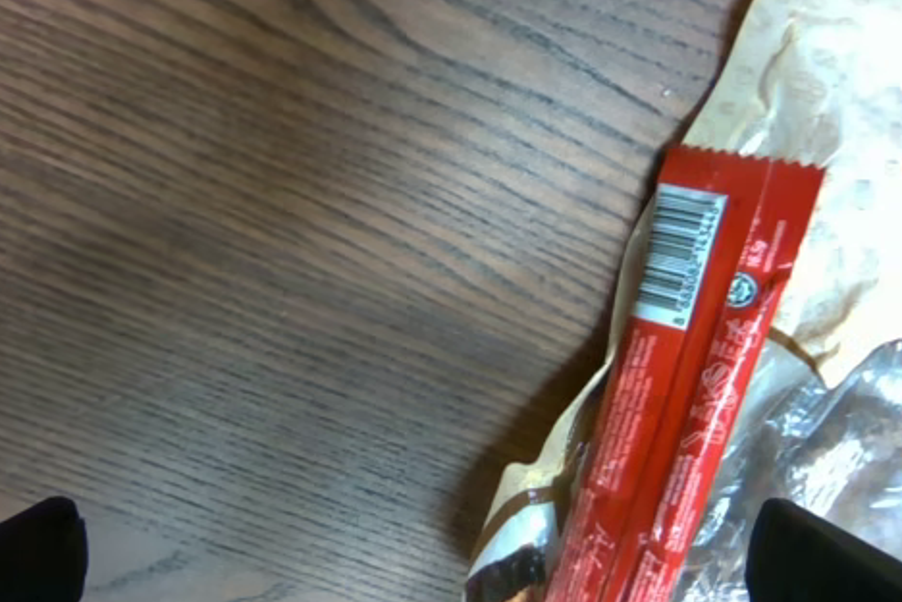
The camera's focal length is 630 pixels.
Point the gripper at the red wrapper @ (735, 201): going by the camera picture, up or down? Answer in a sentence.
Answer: Shift up.
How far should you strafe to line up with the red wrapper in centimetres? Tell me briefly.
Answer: 7.5 centimeters to the right or so.
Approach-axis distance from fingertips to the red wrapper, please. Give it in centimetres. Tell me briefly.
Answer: Around 6.9 centimeters to go.
